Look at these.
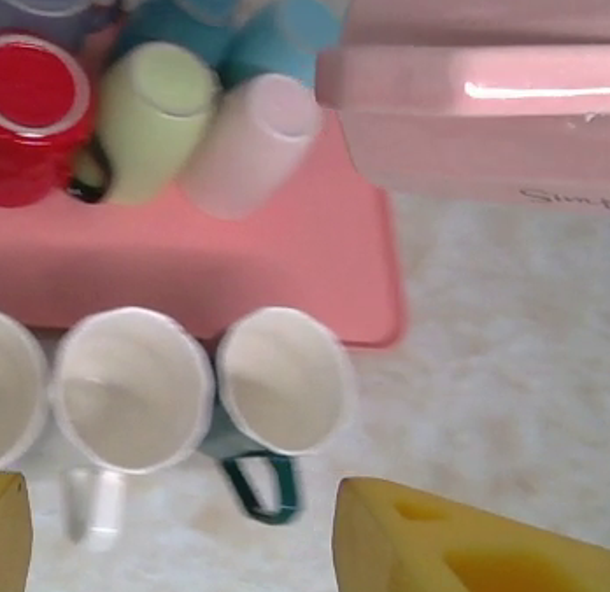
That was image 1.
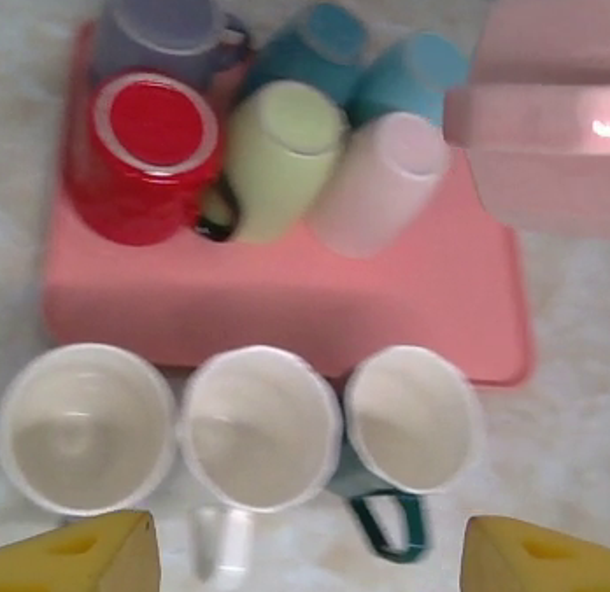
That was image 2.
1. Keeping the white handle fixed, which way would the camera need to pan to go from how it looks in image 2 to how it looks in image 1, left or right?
right
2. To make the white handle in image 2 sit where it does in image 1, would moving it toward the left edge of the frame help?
yes
